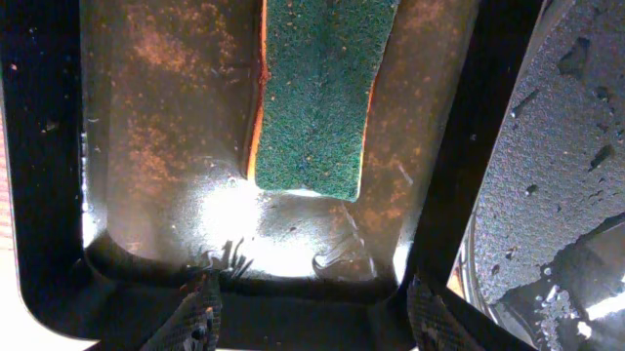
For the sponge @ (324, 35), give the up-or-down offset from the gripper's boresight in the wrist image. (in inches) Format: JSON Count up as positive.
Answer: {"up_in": 2.6}
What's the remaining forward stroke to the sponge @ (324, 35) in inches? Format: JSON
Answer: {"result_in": 2.4}
